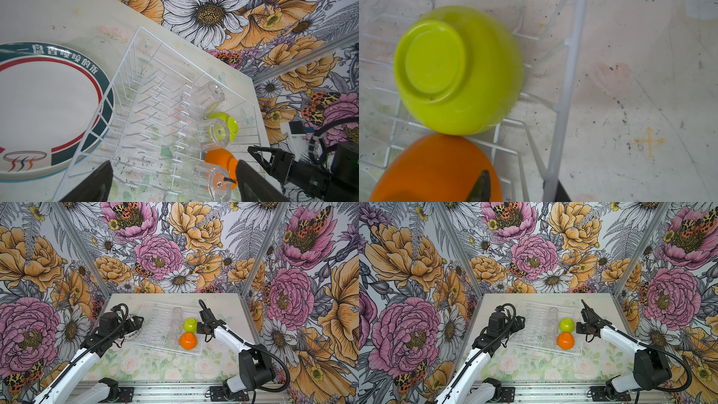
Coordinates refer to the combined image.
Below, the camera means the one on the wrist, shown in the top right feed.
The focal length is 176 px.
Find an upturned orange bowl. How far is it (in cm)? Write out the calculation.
Location: (433, 179)
Edge pixels: (379, 180), (498, 180)
Size in the image = 498 - 379 = 119 px
Actual size: about 9.4 cm
Depth = focal length * actual size / size in the image = 176 * 9.4 / 119 = 13.9 cm
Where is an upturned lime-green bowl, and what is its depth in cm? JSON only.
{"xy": [458, 70], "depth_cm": 11.4}
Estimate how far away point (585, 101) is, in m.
0.18
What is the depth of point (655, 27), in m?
0.17
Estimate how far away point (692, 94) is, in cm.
16.4
